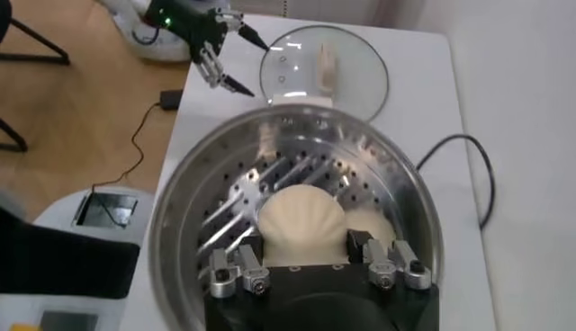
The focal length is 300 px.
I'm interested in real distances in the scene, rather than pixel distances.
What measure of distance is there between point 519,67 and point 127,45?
176.5cm

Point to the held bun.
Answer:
[301,225]

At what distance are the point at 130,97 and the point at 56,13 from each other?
0.779 meters

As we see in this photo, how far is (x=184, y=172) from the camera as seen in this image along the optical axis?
0.334 metres

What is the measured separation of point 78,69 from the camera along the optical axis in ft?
5.111

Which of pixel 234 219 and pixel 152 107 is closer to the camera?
pixel 234 219

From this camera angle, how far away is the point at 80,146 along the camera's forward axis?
4.535ft

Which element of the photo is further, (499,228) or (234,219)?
(499,228)

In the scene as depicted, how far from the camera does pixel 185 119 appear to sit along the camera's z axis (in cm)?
60.0

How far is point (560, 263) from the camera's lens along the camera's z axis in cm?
38.1

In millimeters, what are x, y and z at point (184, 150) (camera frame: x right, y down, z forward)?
(-206, -40, 574)

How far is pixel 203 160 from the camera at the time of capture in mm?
364

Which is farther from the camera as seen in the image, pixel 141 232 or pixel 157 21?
pixel 141 232

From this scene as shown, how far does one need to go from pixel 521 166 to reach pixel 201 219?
49.0cm

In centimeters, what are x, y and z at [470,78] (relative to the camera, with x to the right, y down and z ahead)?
(37.8, -19.5, 61.9)

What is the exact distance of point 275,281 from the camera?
0.492ft

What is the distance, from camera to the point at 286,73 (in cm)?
63.5

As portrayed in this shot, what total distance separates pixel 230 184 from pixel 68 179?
1295mm
